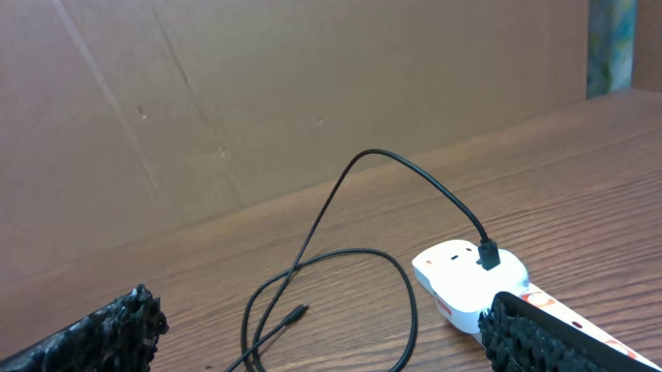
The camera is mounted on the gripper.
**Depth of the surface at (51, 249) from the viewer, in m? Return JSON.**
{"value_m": 0.69}

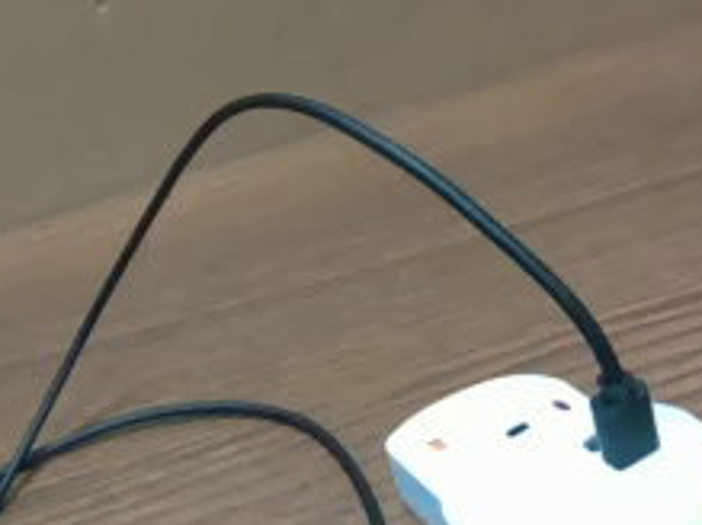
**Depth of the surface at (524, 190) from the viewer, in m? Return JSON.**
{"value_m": 0.54}

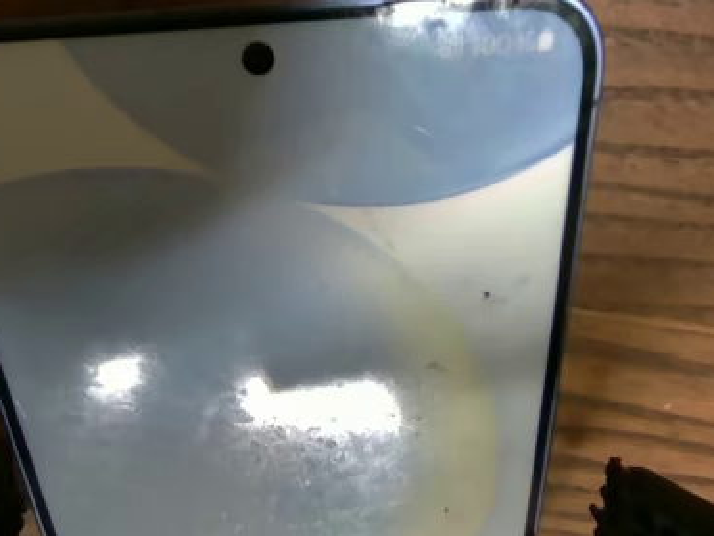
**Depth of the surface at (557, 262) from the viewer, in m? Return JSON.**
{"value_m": 0.09}

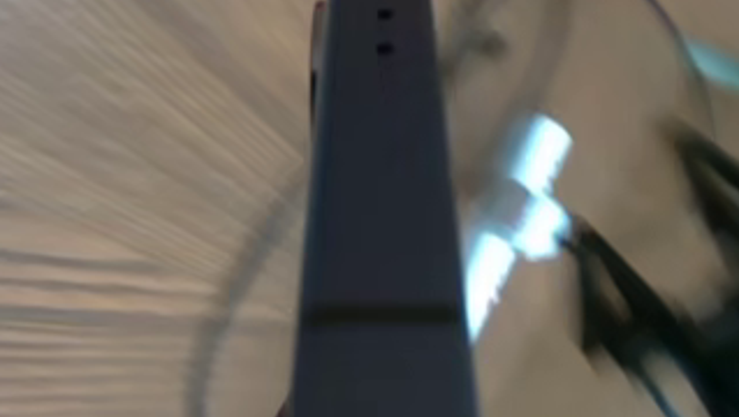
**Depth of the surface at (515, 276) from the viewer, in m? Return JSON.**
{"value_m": 0.83}

